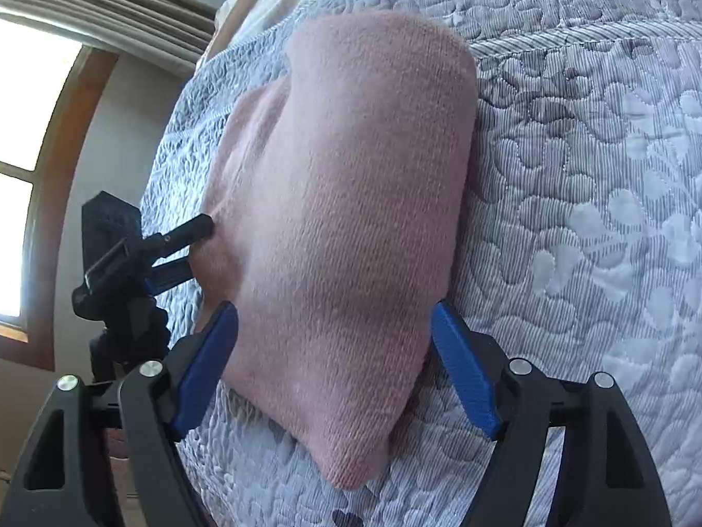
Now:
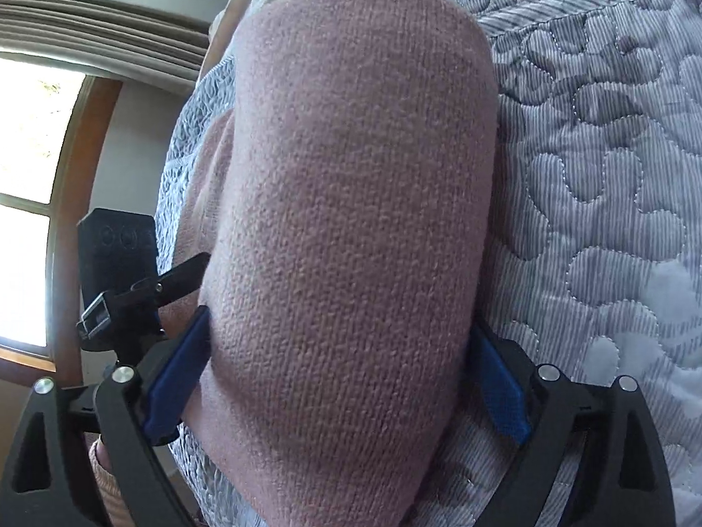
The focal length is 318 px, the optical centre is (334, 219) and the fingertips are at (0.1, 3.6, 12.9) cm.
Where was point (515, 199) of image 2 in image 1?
[484, 167]
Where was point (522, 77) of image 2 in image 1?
[496, 89]
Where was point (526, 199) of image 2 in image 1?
[491, 167]
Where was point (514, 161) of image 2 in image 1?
[486, 143]
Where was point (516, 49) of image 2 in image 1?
[494, 69]
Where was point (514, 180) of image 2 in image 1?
[485, 154]
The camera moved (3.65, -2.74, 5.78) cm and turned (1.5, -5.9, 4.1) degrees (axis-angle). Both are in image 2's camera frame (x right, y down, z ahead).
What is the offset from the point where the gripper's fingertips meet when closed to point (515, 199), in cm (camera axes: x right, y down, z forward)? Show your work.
Same point in image 1: (484, 167)
Lens distortion: too large to triangulate
Depth by eye ≈ 11.3 cm
Right of the camera ≈ 7.3 cm
Down from the camera ≈ -0.8 cm
Offset = (right, down, depth) − fingertips = (7.3, -0.8, 11.3) − (0.1, 3.6, 12.9) = (7.2, -4.4, -1.6) cm
Would closing now pinch that exact spot? no
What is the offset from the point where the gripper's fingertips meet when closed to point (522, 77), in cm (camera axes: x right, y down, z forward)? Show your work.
Same point in image 1: (496, 89)
Lens distortion: too large to triangulate
Depth by eye ≈ 11.5 cm
Right of the camera ≈ 8.5 cm
Down from the camera ≈ -6.4 cm
Offset = (right, down, depth) − fingertips = (8.5, -6.4, 11.5) − (0.1, 3.6, 12.9) = (8.4, -10.0, -1.4) cm
Would closing now pinch that exact spot? no
